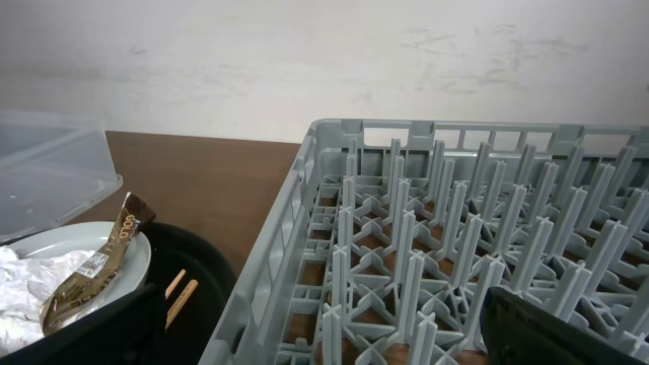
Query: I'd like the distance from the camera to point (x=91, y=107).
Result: 73.3 centimetres
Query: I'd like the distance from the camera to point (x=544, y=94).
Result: 52.1 centimetres
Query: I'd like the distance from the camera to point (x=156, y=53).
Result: 63.7 centimetres
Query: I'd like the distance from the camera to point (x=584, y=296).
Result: 28.5 centimetres
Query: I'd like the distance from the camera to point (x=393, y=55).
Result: 54.4 centimetres
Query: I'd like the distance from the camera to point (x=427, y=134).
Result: 45.2 centimetres
